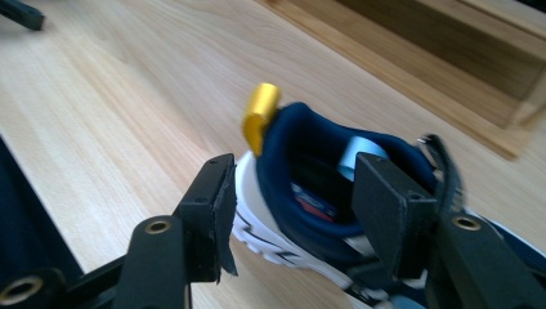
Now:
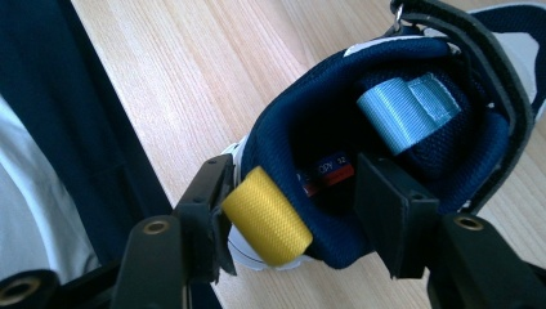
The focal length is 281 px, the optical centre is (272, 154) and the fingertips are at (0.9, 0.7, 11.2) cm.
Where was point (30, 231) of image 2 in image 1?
out of view
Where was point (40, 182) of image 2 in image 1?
out of view
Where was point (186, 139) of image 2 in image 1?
[107, 227]
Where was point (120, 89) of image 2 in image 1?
[46, 198]
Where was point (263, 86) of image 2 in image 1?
[172, 170]
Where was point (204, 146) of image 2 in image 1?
[124, 228]
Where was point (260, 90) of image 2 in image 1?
[170, 174]
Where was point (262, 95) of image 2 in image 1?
[172, 177]
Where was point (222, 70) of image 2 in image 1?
[137, 165]
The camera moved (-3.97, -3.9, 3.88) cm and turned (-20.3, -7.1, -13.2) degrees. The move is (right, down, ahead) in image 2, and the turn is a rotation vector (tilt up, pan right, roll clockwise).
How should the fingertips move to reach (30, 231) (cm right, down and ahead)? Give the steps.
Same point in image 1: out of view, so can't triangulate
Depth by eye ~ 18.5 cm
Right of the camera ~ -16.1 cm
Down from the camera ~ 5.1 cm
From the fingertips = (right, down, depth) - fingertips = (-16.1, 5.1, 18.5) - (0.9, 0.7, 11.2) = (-17.0, 4.4, 7.3) cm
Between the fingers? no
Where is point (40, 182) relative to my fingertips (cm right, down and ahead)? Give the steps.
Same point in image 1: out of view, so can't triangulate
Depth by eye ~ 20.3 cm
Right of the camera ~ -17.0 cm
Down from the camera ~ 2.0 cm
From the fingertips = (right, down, depth) - fingertips = (-17.0, 2.0, 20.3) - (0.9, 0.7, 11.2) = (-17.9, 1.3, 9.1) cm
Between the fingers? no
